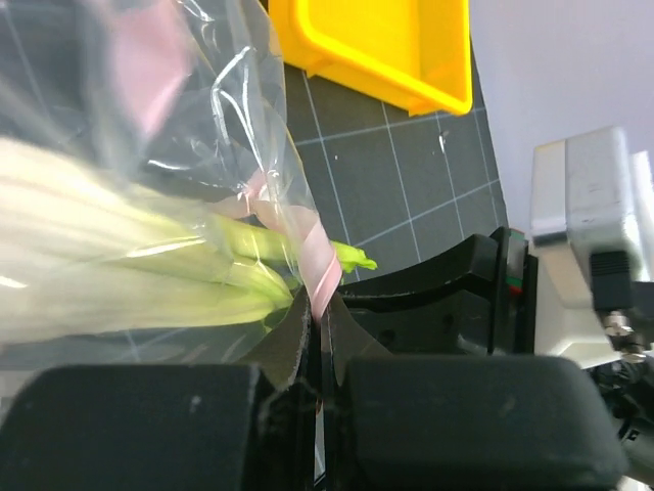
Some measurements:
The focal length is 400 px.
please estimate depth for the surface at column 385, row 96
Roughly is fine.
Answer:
423 mm, roughly.
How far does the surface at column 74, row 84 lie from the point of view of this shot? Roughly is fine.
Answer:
227 mm.
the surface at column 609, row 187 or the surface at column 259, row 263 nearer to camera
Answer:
The surface at column 609, row 187 is closest.
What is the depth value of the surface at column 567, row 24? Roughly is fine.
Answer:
That's 534 mm.
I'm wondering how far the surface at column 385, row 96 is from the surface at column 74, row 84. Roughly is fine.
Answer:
Roughly 292 mm in a straight line.
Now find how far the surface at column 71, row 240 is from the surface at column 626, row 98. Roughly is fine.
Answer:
Close to 635 mm.
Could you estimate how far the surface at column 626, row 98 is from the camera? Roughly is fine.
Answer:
515 mm or so.
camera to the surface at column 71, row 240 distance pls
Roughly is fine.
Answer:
That's 207 mm.
